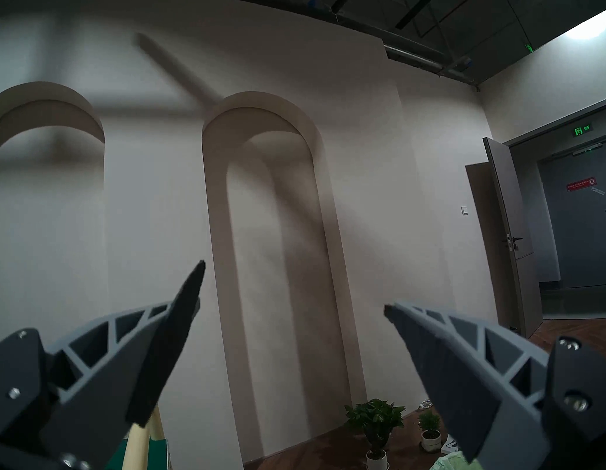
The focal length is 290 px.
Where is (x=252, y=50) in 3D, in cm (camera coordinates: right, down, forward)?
(-33.6, -123.8, 177.0)

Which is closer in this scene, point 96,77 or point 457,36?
point 96,77

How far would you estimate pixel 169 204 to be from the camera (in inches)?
54.83

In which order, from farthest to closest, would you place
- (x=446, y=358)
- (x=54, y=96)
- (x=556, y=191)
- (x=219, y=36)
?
(x=556, y=191) → (x=219, y=36) → (x=54, y=96) → (x=446, y=358)

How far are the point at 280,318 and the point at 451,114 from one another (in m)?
2.889

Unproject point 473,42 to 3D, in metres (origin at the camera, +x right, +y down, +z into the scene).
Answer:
(2.761, -3.067, 3.972)

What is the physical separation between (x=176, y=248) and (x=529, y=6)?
5539 mm

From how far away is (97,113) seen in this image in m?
1.294

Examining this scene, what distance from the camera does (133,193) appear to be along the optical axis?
132.2 centimetres

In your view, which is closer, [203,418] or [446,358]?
[446,358]

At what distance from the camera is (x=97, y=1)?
133.8 cm

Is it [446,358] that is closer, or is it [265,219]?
[446,358]

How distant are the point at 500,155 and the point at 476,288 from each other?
4.752 feet

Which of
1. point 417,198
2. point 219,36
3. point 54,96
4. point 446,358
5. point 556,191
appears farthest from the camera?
point 556,191

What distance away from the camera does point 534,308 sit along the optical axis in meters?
2.669

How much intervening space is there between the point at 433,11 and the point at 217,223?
4386 mm

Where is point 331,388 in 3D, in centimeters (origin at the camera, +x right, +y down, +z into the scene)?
(18.3, 99.5, 180.5)

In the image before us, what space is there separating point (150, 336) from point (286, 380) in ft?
5.965

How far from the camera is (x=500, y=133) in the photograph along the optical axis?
327.4 cm

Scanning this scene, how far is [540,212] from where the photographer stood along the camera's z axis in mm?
4126

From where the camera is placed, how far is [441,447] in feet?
4.386

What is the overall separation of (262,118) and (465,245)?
2.199 m

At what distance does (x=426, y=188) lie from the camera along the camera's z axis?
2560 millimetres
